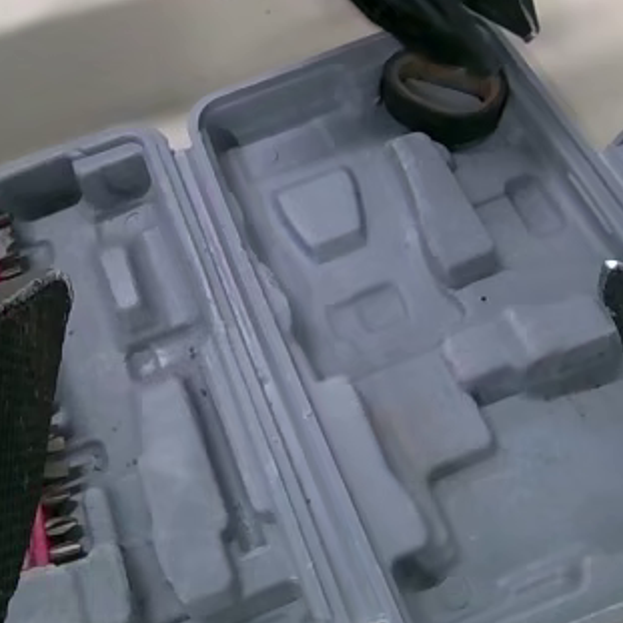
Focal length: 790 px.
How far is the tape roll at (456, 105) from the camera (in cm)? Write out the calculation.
True size ≈ 4.3 cm
Opposite edges: (380, 87), (499, 116)
Size in the image = √((499 − 380)² + (116 − 87)²) = 122 px
Depth = focal length × true size ÷ size in the image = 790 × 4.3 ÷ 122 = 27.8 cm
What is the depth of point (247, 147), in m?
0.287
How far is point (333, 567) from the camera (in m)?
0.201
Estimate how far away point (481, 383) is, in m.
0.231
